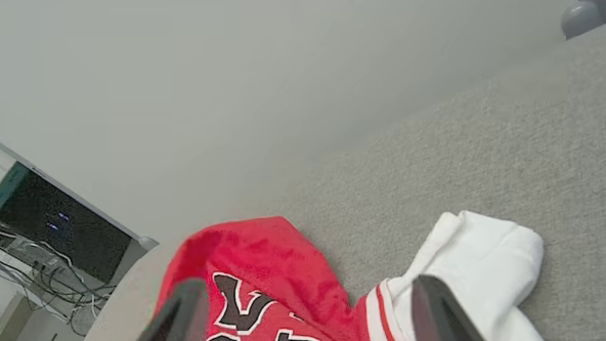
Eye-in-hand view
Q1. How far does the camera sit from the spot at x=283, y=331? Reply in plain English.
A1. About 26.5 centimetres.

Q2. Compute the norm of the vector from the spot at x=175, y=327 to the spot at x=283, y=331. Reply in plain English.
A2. My estimate is 18.8 centimetres.

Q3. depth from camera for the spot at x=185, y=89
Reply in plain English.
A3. Close to 79.6 centimetres.

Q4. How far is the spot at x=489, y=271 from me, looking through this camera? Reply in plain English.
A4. About 22.0 centimetres from the camera.

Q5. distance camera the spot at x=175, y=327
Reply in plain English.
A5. Roughly 8.7 centimetres from the viewpoint.

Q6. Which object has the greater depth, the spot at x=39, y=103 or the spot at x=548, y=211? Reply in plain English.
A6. The spot at x=39, y=103 is further away.

